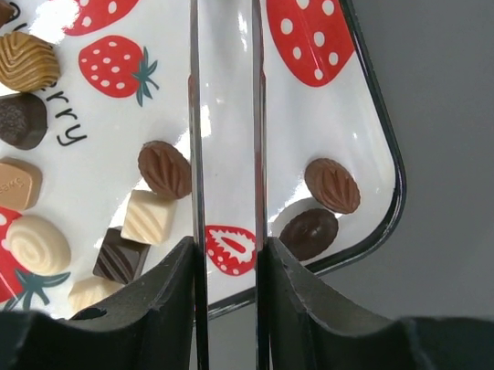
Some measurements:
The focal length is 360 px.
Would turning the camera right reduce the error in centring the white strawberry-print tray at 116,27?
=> No.
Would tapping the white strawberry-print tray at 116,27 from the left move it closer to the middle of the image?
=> Yes.
